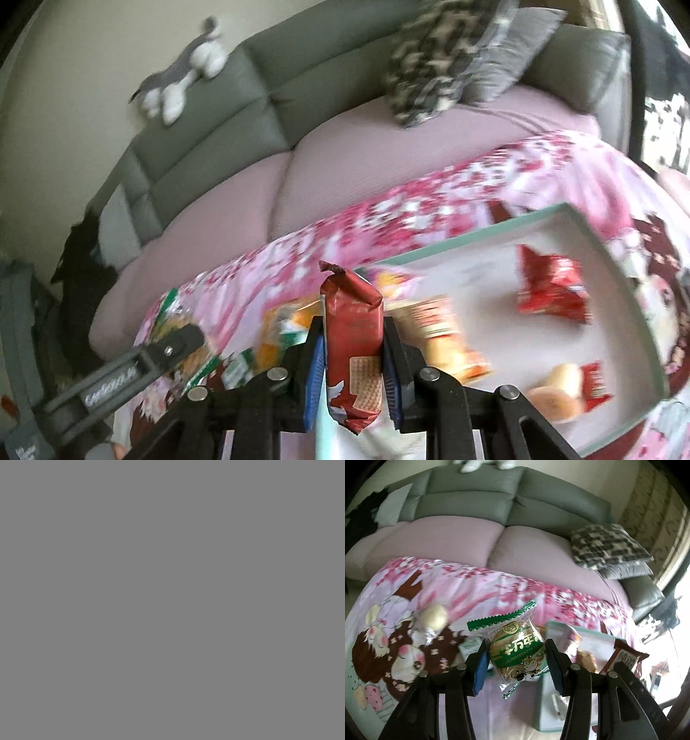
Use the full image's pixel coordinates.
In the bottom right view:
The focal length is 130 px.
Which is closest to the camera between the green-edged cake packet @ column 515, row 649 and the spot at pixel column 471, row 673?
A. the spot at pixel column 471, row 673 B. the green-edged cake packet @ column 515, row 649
A
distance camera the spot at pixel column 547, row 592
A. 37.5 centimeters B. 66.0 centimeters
A
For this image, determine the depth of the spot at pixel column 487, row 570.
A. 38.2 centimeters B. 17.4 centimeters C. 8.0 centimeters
A
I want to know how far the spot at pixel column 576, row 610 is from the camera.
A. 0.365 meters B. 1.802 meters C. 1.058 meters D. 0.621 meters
A
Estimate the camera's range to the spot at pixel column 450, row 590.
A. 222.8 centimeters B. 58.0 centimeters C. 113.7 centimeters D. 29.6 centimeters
D
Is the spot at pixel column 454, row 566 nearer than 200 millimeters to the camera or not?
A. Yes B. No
B
